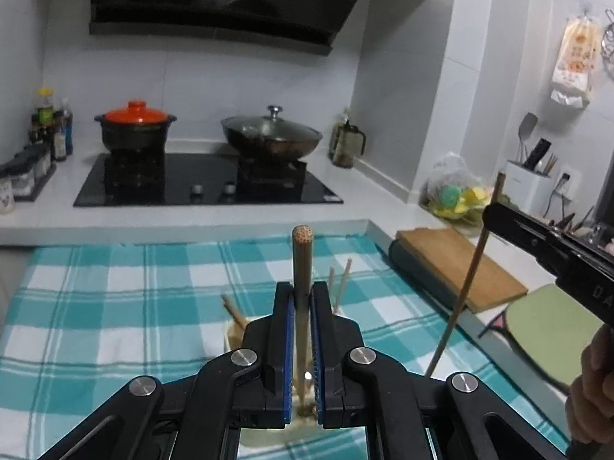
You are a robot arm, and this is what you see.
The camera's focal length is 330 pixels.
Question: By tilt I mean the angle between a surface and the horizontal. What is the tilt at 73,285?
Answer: 0°

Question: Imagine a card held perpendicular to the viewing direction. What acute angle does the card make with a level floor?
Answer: 62°

